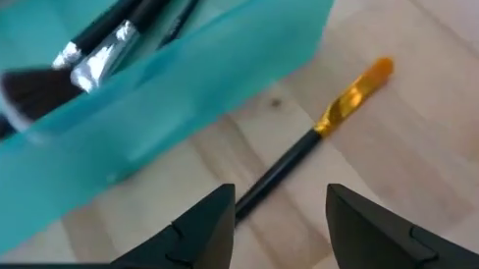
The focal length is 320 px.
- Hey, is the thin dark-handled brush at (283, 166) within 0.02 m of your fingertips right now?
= No
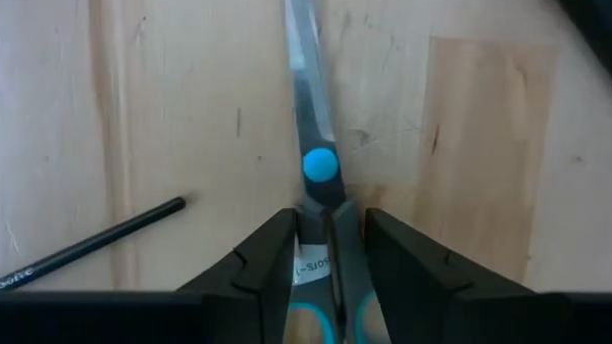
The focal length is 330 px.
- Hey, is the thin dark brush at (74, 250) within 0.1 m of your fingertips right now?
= Yes
